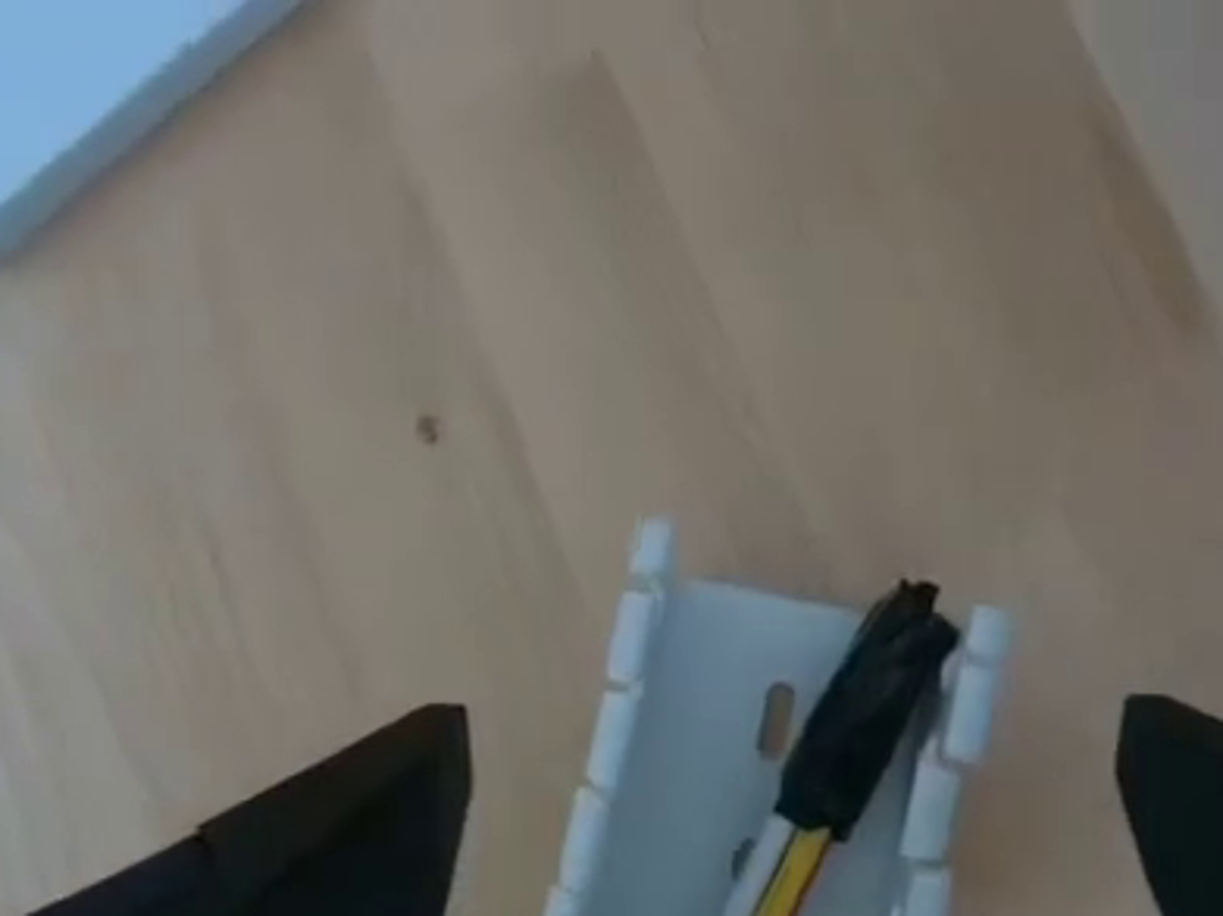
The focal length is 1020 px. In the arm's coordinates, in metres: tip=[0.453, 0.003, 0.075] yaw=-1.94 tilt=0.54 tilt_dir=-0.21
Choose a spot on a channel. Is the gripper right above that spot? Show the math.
Channel: pixel (664, 780)
Going straight down, the gripper lands at: (795, 752)
Gap right in the picture ~ -0.023 m
Gap up in the picture ~ -0.005 m
Picture right, in the arm's axes = (cos(yaw), sin(yaw)) = (cos(-1.94), sin(-1.94)) = (-0.361, -0.933)
Picture up, in the arm's axes = (-sin(yaw), cos(yaw)) = (0.933, -0.361)
Move = gap right * picture right + gap up * picture up = -0.023 * (-0.361, -0.933) + (-0.005) * (0.933, -0.361) = (0.004, 0.023) m
Goal = tip + move = (0.453, 0.003) + (0.004, 0.023) = (0.457, 0.026) m
Length of the move = sqrt(0.004**2 + 0.023**2) = 0.023 m
Lined up (within 0.02 m)? 0.023 >= 0.02, so no
